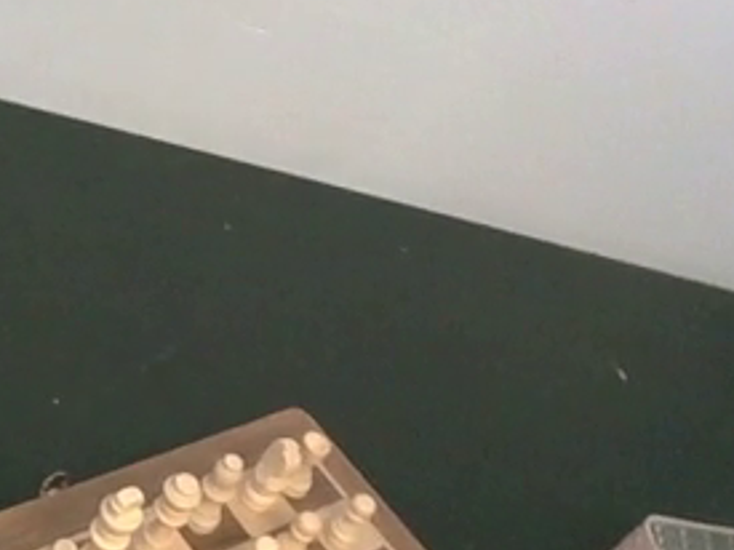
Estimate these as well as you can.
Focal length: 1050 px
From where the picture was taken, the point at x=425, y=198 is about 84.1 centimetres away.
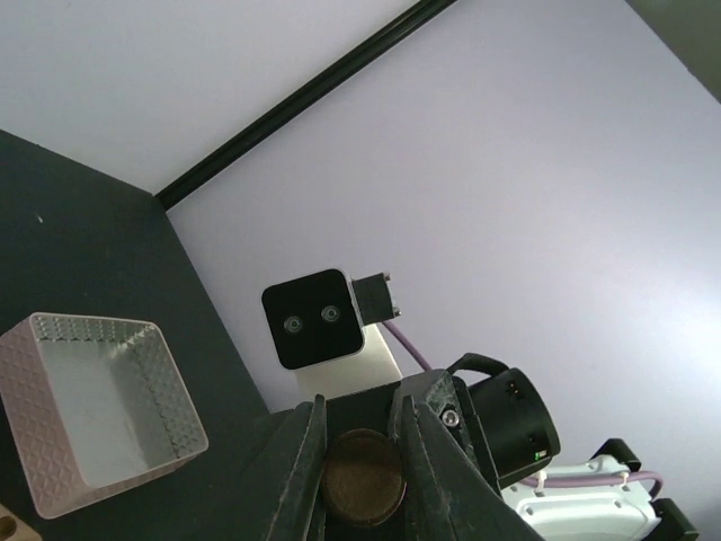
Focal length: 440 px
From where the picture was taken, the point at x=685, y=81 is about 74.3 centimetres away.
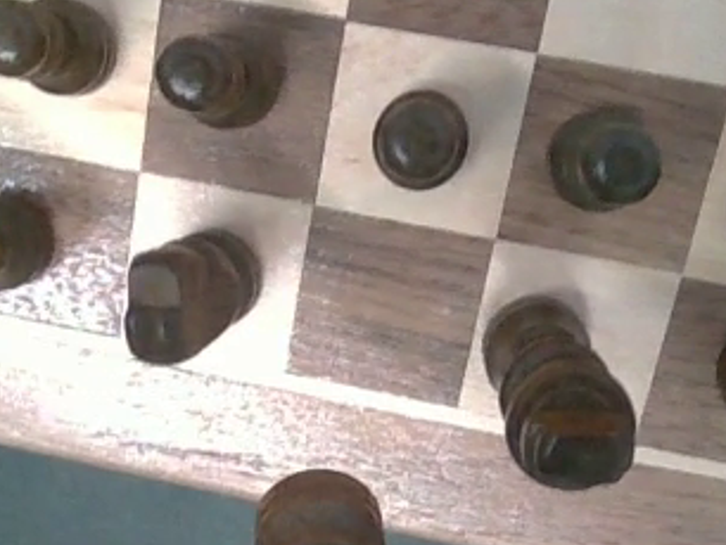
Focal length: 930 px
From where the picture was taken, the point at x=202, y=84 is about 13.1 centimetres away.
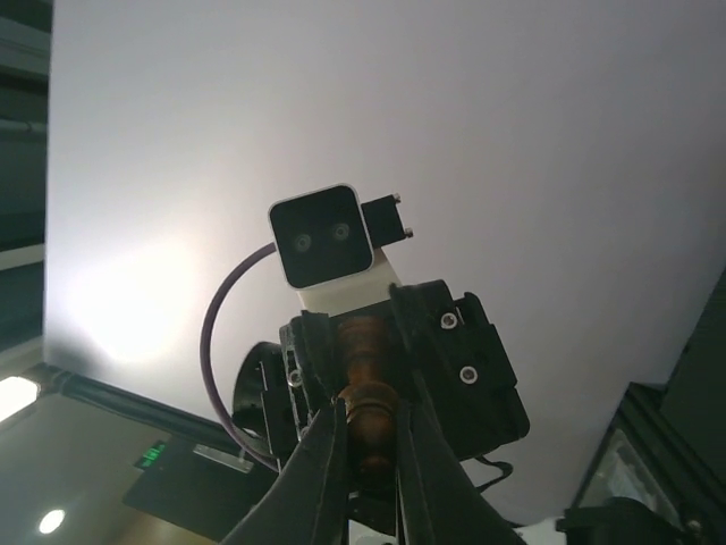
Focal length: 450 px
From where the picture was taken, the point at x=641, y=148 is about 54.1 centimetres away.
